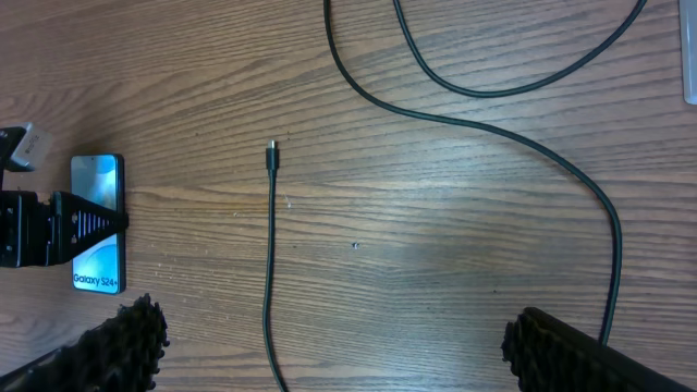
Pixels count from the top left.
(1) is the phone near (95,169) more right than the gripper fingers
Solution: No.
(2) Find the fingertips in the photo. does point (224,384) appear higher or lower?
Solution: Lower.
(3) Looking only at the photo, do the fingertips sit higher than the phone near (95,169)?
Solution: No.
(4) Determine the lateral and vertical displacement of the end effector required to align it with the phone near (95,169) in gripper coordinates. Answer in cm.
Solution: left: 28.2, down: 6.6
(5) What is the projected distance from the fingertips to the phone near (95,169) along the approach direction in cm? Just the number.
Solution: 29.5
